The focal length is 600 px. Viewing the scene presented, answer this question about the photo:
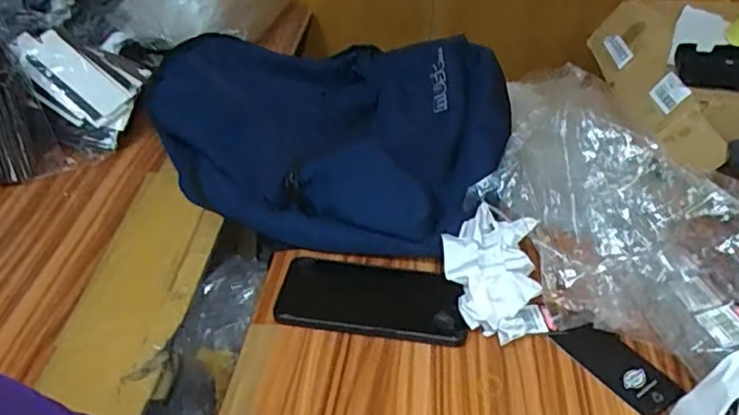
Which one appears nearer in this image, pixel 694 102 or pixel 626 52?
pixel 694 102

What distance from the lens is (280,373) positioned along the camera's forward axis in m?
0.494

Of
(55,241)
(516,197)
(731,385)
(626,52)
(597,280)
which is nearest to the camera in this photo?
(731,385)

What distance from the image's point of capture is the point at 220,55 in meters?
0.779

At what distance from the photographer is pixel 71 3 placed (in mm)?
803

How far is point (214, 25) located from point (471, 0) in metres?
0.516

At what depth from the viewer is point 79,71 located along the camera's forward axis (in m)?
0.705

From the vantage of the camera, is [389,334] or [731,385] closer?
[731,385]

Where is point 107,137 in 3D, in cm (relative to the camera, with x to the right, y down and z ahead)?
(-31.4, -8.4, 72.0)

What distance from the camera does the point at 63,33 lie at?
0.727m

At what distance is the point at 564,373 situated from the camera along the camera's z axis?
1.623 ft

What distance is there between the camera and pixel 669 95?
613 mm

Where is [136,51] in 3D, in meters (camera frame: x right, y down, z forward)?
(-0.321, -0.215, 0.829)

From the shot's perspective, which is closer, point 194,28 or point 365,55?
point 365,55

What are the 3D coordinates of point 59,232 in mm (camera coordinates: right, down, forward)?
(-328, 26, 636)

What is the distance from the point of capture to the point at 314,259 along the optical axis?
1.959 feet

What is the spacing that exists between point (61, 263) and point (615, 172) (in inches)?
20.87

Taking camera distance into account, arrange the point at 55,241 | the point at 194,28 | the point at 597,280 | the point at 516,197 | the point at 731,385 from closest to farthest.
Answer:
the point at 731,385, the point at 597,280, the point at 516,197, the point at 55,241, the point at 194,28

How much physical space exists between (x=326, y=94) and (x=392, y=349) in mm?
413

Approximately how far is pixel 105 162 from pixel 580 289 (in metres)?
0.551

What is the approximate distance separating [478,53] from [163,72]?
0.398m

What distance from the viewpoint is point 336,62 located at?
810 millimetres

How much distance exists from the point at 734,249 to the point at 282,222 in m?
0.393
